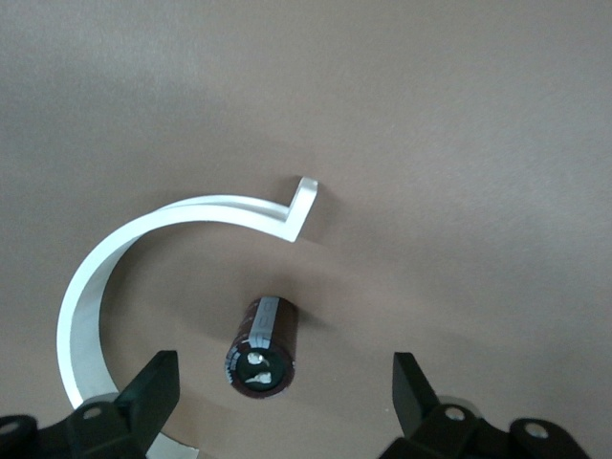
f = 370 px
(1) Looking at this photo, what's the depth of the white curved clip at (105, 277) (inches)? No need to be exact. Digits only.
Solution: 7
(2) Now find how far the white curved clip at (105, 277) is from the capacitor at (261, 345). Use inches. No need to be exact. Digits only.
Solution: 4
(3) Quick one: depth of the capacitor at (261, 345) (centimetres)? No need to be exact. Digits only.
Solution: 15
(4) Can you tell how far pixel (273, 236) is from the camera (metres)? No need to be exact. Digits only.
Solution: 0.19
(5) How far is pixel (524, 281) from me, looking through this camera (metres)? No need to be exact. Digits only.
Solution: 0.19
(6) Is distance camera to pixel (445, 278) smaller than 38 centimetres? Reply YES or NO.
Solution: YES
